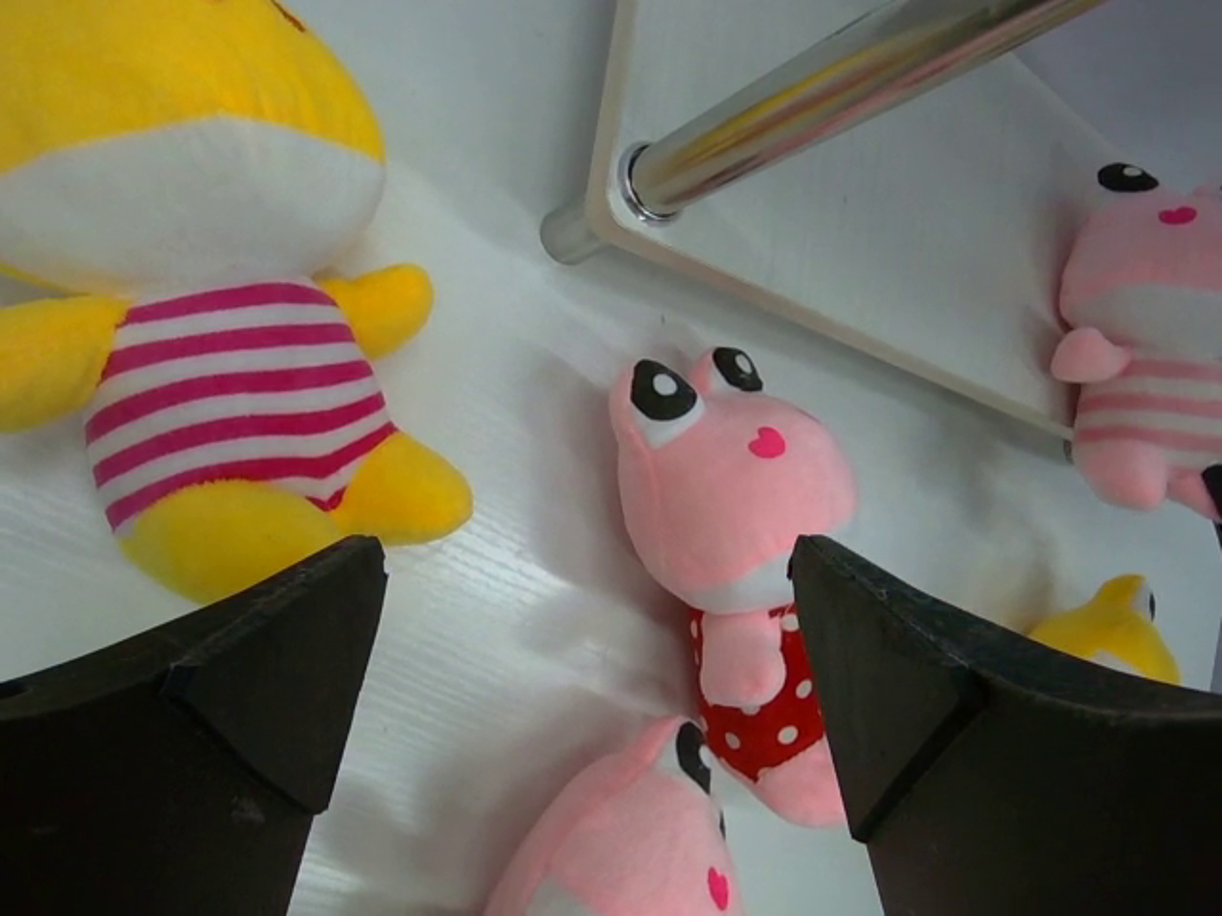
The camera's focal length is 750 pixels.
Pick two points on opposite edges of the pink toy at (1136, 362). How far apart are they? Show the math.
True size ≈ 20.6 cm
Opposite edges: (1136, 166), (1136, 508)
Size in pixels = 508 − 166 = 342 px
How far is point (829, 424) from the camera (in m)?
0.419
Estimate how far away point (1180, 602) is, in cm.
68.1
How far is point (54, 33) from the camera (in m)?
0.166
